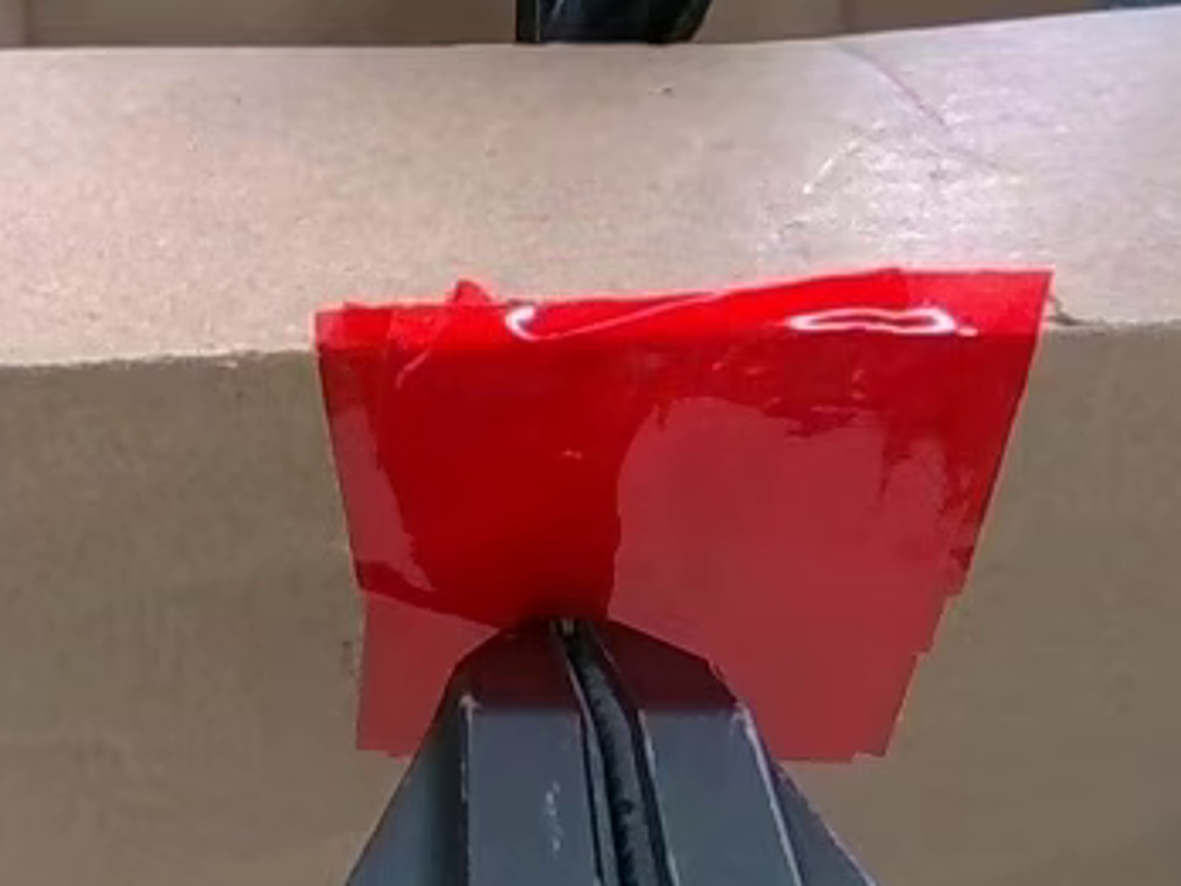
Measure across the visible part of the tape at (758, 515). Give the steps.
Physical size ≈ 4.6 cm
Edge pixels: (347, 515), (982, 515)
Size in pixels = 982 - 347 = 635 px
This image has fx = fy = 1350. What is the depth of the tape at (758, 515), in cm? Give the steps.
Distance from the camera = focal length · physical size / size in pixels = 1350 · 4.6 / 635 = 9.8 cm
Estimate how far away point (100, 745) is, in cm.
10.3
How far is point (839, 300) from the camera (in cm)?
8.9
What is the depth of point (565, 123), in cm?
11.4
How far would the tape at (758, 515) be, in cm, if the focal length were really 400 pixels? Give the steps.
Distance from the camera = focal length · physical size / size in pixels = 400 · 4.6 / 635 = 2.9 cm
